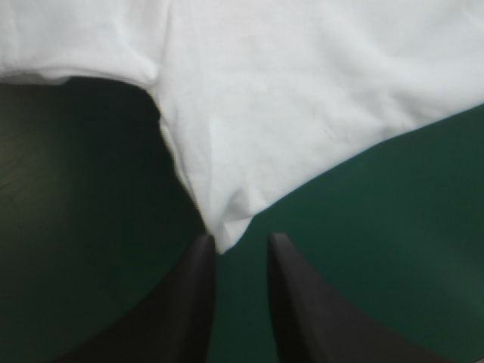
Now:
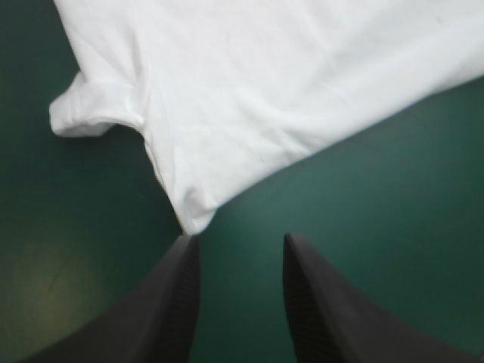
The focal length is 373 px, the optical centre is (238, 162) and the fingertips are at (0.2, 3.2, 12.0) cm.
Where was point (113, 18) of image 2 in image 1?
out of view
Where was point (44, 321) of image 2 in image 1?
out of view
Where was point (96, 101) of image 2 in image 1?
[56, 26]
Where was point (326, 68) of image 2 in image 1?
out of view
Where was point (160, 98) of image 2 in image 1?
[189, 23]
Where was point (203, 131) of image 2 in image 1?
[256, 83]
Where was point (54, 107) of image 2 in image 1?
out of view
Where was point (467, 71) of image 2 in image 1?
out of view
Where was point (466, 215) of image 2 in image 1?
out of view
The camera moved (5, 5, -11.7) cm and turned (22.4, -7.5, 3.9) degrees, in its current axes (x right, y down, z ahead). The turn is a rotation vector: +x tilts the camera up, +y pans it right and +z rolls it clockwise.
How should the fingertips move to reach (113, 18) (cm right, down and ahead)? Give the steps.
Match in image 1: out of view, so can't triangulate
Estimated depth ≈ 26.6 cm
Right of the camera = (x - centre x) · depth / focal length = (113 - 238) · 26.6 / 373 = -8.9 cm
Down from the camera = (y - centre y) · depth / focal length = (18 - 162) · 26.6 / 373 = -10.3 cm
Offset = (right, down, depth) - fingertips = (-8.9, -10.3, 26.6) - (0.2, 3.2, 12.0) = (-9.1, -13.5, 14.6) cm
Between the fingers? no
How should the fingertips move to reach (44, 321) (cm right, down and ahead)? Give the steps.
Match in image 1: out of view, so can't triangulate
Estimated depth ≈ 25.3 cm
Right of the camera ≈ -13.0 cm
Down from the camera ≈ 10.6 cm
Offset = (right, down, depth) - fingertips = (-13.0, 10.6, 25.3) - (0.2, 3.2, 12.0) = (-13.2, 7.4, 13.3) cm
Between the fingers? no
